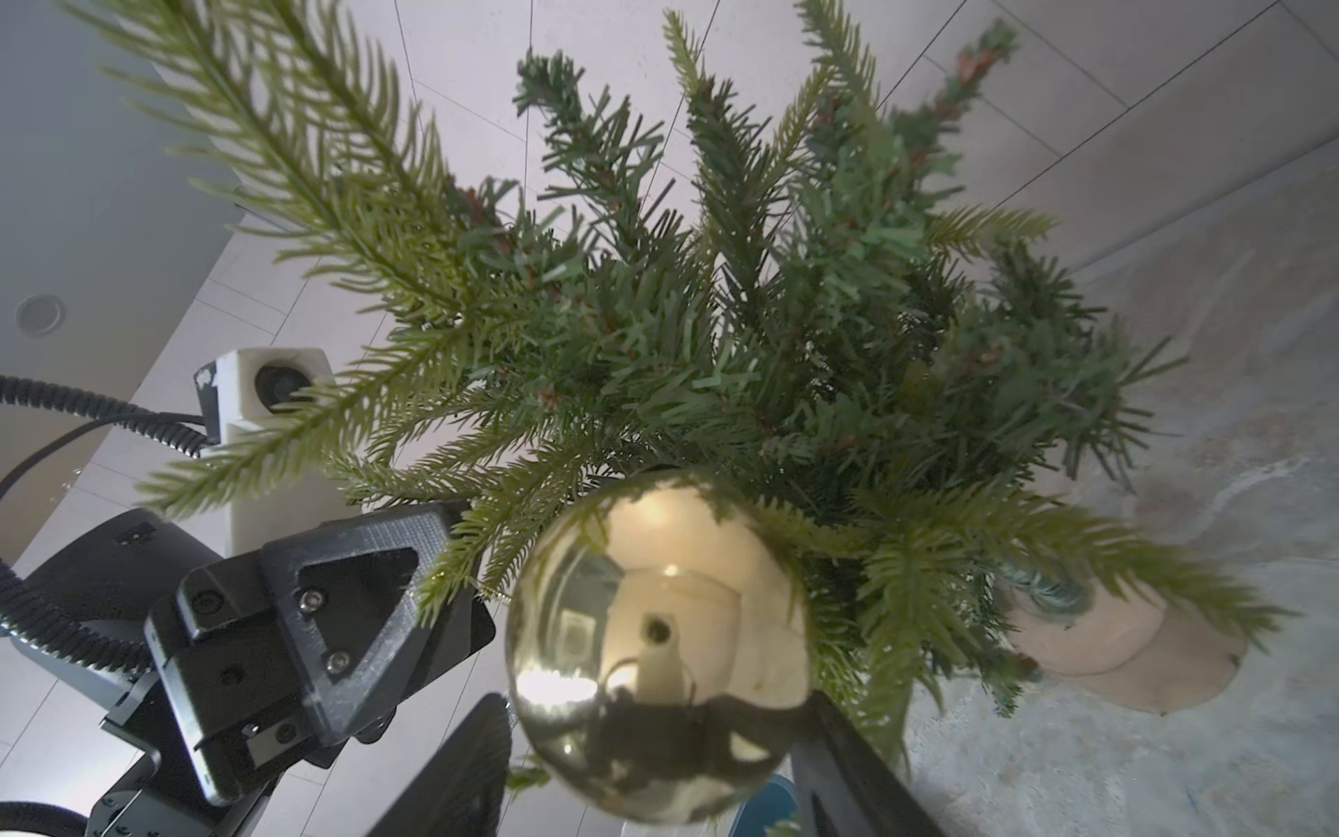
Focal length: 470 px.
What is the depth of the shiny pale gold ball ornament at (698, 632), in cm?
8.1
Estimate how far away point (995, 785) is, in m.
0.277
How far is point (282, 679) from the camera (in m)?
0.179
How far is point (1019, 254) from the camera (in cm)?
11.9
